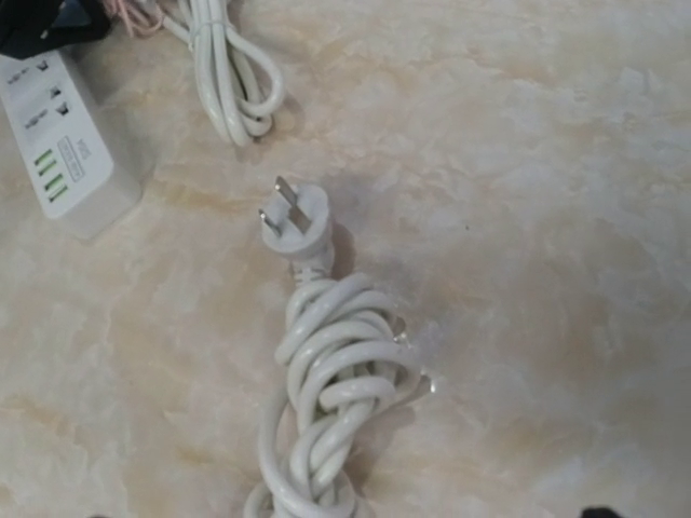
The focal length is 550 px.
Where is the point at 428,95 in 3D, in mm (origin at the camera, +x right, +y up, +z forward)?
(47, 88, 286)

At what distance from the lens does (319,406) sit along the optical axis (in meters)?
0.207

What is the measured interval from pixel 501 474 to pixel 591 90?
198 mm

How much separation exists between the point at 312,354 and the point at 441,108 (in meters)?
0.152

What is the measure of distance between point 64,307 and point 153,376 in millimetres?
74

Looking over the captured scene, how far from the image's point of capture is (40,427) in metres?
0.267

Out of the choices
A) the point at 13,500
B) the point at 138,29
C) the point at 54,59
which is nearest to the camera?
the point at 13,500

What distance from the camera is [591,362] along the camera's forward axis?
226mm

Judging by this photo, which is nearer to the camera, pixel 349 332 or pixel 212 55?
pixel 349 332

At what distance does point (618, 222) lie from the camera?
9.56 inches

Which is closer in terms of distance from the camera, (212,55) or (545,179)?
(545,179)

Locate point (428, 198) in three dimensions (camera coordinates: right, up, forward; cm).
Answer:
(4.3, 3.0, 26.7)

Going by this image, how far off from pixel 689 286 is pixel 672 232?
0.088ft

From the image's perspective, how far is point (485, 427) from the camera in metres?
0.226

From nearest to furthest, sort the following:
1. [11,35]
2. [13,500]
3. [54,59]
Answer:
[13,500], [11,35], [54,59]

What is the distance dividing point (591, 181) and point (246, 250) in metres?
0.174

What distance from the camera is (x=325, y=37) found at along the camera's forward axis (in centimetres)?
31.5

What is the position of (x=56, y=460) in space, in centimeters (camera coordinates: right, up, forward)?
(-14.8, -10.5, 25.9)

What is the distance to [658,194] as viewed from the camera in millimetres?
243

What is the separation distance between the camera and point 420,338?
245 millimetres

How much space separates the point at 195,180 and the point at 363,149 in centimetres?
9.4

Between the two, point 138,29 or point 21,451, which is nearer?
point 21,451

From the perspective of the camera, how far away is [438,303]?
248 mm
